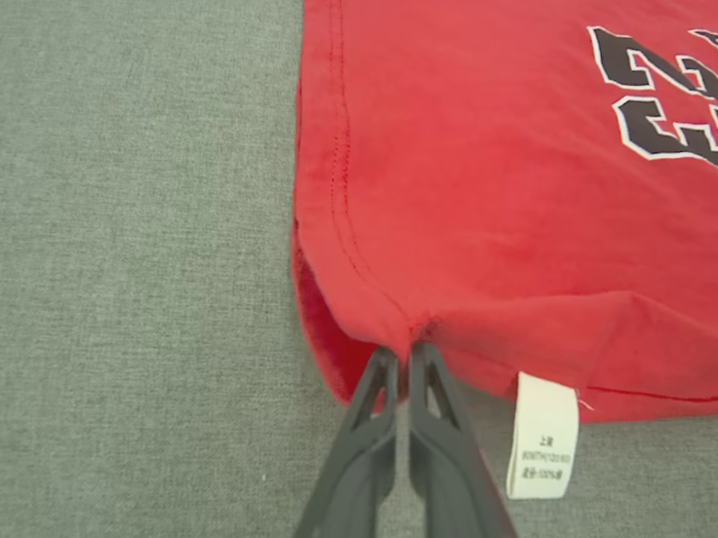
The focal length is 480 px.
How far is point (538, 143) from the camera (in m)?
0.20
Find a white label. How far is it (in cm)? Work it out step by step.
Position in the image: (543, 435)
Opposite edges: (537, 498), (551, 382)
Size in pixels = √((551 - 537)² + (498 - 382)²) = 117 px
Real size ≈ 3.1 cm
Depth = focal length × real size / size in pixels = 480 × 3.1 / 117 = 12.7 cm
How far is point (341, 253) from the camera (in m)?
0.15
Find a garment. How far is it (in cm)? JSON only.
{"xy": [644, 196], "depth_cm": 19.6}
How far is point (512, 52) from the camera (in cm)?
22.3
